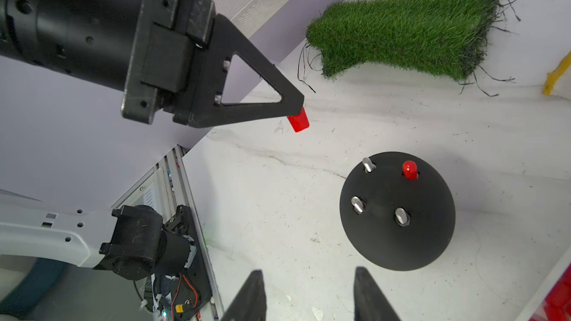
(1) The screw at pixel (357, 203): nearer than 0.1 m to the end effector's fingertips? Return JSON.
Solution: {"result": false}
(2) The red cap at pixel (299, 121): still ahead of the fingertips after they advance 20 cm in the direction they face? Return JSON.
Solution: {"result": false}
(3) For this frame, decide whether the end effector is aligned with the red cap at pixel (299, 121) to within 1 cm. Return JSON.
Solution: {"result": false}
